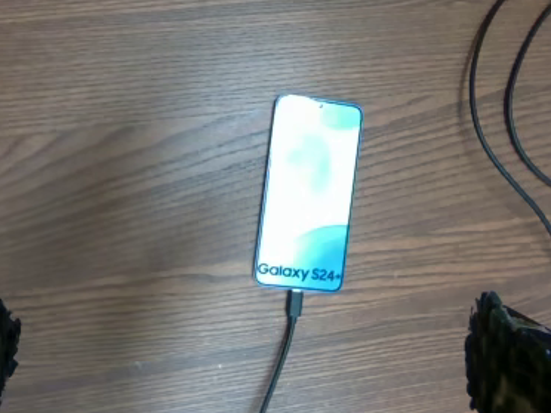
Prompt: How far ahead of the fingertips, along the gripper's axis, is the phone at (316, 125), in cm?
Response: 30.1 cm

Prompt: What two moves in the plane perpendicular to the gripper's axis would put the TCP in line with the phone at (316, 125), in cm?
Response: right by 5.7 cm / down by 8.2 cm

